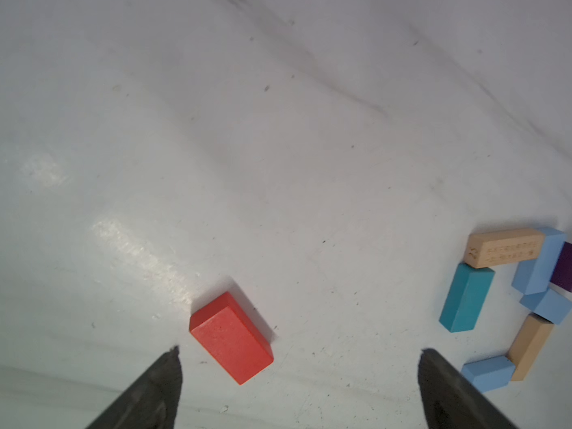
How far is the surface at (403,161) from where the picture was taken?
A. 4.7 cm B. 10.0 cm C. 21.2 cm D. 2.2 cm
C

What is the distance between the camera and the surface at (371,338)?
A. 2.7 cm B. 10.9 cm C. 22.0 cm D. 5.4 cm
C

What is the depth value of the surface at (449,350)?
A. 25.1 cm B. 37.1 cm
A

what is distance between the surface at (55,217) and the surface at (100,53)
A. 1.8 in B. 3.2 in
B

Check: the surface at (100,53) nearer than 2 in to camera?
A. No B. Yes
A

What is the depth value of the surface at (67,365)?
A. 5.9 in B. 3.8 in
A

